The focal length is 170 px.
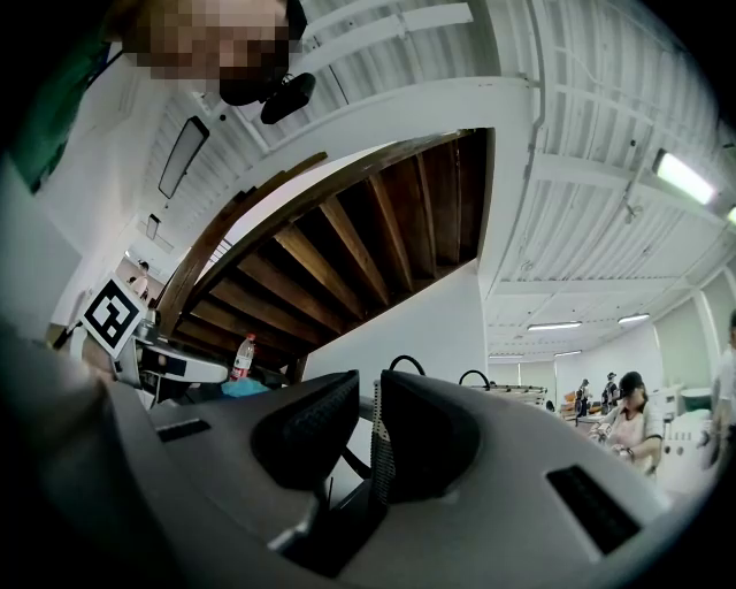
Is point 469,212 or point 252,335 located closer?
point 252,335

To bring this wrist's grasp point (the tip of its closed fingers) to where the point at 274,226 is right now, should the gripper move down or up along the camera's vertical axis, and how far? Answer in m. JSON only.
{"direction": "up", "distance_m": 0.357}

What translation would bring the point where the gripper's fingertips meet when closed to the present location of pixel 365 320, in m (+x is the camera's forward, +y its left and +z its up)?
(1.665, 0.044, -0.275)

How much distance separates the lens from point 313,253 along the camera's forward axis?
1075 mm

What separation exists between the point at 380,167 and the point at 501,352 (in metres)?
4.912

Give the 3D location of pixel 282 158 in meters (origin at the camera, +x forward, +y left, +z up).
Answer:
(0.962, 0.609, 0.907)

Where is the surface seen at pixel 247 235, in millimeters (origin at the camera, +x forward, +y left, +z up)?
(836, 687, 301)

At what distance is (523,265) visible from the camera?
67.08 inches

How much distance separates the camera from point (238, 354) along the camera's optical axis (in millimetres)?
582

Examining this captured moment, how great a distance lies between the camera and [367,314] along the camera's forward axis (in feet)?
5.917

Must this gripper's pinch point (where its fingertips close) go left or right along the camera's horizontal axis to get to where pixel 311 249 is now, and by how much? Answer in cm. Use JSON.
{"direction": "left", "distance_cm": 36.6}

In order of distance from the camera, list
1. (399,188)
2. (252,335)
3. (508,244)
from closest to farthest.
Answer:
(252,335) → (399,188) → (508,244)

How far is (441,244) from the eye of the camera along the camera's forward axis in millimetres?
1503

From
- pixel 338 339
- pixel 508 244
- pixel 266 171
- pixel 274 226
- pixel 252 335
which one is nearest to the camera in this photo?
pixel 252 335

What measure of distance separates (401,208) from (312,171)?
2.138 feet

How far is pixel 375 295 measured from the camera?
1.562m

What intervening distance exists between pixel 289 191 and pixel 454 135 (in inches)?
40.41

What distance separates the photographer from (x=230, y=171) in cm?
120.2

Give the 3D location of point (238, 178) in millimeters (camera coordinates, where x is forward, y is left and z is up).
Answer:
(1276, 1274, 1066)

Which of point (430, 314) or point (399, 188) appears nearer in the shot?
point (399, 188)

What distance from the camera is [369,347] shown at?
1662mm

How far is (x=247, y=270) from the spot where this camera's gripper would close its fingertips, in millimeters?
1064

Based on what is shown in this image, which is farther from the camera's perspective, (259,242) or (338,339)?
(338,339)

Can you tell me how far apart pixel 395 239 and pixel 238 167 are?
5.214 ft

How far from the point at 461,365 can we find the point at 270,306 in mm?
1677

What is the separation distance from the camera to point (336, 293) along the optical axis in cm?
132.5

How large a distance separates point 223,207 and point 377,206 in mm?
1313
